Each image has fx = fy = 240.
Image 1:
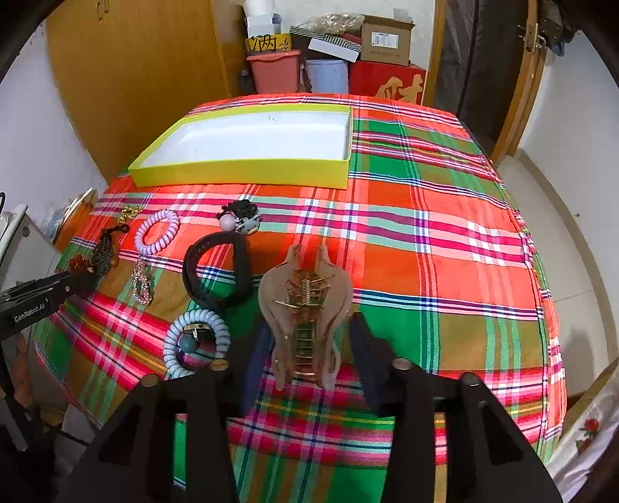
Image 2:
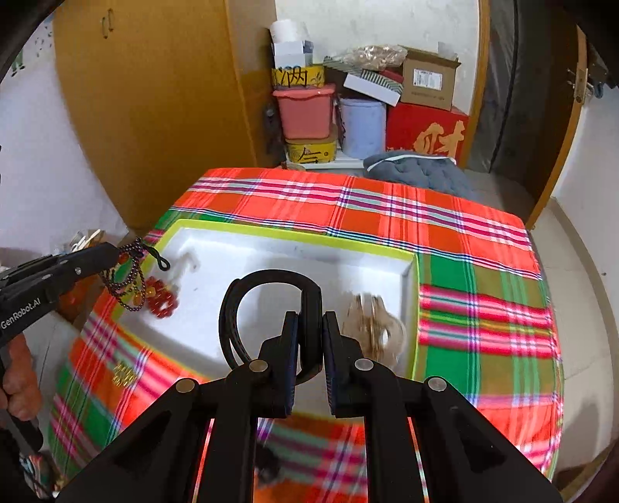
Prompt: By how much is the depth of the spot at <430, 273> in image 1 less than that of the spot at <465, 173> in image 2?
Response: 114.3 cm

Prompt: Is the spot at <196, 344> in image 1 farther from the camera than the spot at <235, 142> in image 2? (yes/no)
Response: no

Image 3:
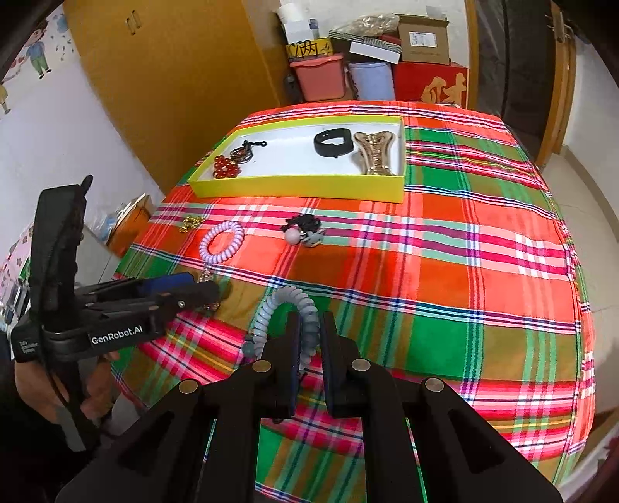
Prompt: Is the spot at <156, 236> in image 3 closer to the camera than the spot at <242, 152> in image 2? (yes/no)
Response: yes

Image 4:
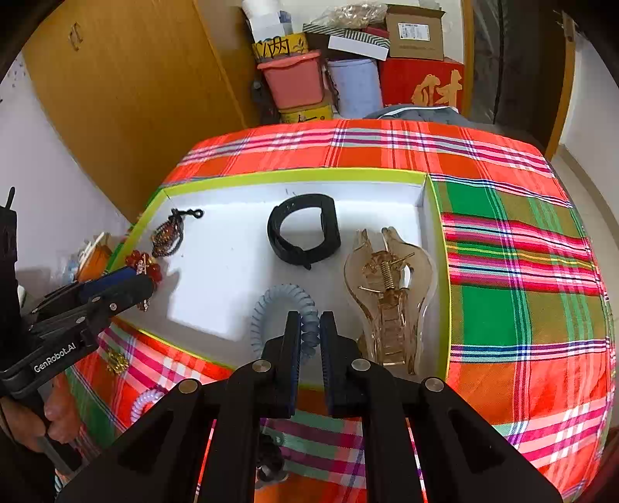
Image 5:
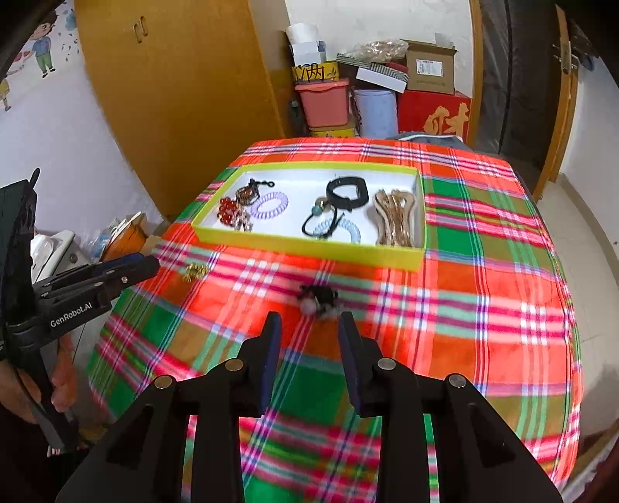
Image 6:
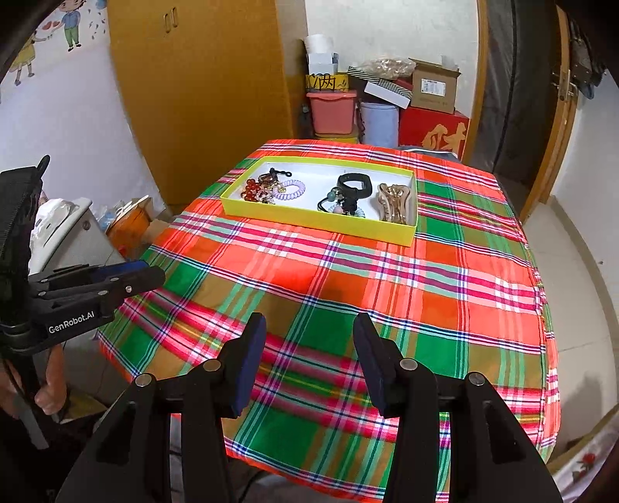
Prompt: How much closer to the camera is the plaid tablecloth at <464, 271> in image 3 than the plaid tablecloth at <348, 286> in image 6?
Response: 8.5 cm

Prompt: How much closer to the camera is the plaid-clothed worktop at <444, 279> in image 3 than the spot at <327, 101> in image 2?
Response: 56.4 cm

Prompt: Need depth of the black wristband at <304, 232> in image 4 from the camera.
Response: roughly 18.9 cm

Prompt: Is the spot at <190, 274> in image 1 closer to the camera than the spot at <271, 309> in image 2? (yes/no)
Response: yes

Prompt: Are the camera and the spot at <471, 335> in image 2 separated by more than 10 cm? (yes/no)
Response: yes

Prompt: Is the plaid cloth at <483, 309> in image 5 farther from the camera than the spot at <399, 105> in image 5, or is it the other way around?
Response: the spot at <399, 105> in image 5

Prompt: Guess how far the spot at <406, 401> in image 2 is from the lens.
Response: roughly 6.2 cm

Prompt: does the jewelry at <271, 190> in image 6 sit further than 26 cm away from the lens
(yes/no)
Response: yes

